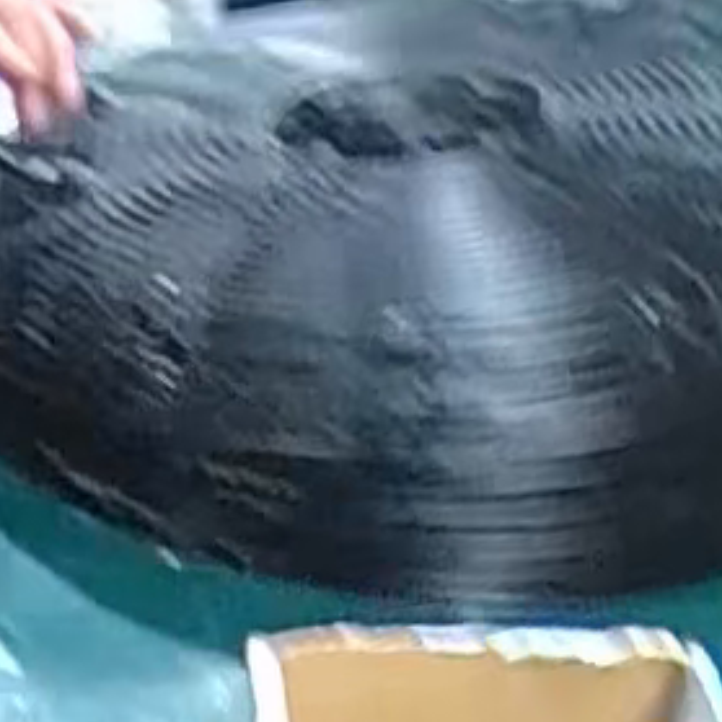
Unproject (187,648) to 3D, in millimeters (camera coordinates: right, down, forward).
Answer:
(-60, 100, 558)

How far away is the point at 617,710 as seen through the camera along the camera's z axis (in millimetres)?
484

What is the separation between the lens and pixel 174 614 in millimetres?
577

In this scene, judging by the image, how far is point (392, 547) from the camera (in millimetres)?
594

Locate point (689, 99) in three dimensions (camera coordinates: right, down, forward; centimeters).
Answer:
(14.5, -11.5, 75.1)

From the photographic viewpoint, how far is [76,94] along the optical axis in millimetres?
757

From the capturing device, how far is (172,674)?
0.544 metres

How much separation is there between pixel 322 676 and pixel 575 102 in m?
0.361

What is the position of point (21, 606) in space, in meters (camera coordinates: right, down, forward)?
(-0.123, 0.089, 0.580)

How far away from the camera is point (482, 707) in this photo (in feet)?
1.583

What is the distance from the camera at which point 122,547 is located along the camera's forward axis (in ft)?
2.029

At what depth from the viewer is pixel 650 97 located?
0.753m

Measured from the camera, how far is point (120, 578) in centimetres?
60.1

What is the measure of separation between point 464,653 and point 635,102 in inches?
13.75
